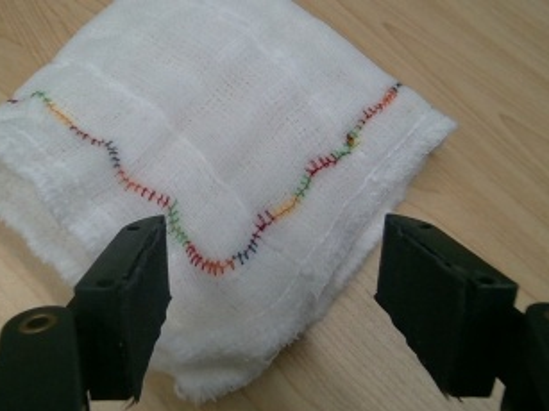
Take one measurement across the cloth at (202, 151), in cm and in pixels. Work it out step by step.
Real size ≈ 15.5 cm
Opposite edges: (78, 34), (343, 284)
Size in pixels = √((343 − 78)² + (284 − 34)²) = 364 px
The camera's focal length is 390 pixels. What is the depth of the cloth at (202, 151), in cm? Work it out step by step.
Depth = focal length × real size ÷ size in pixels = 390 × 15.5 ÷ 364 = 16.6 cm
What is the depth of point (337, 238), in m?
0.15
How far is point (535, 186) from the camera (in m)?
0.17
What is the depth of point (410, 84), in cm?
19.0
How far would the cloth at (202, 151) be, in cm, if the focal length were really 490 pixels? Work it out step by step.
Depth = focal length × real size ÷ size in pixels = 490 × 15.5 ÷ 364 = 20.9 cm
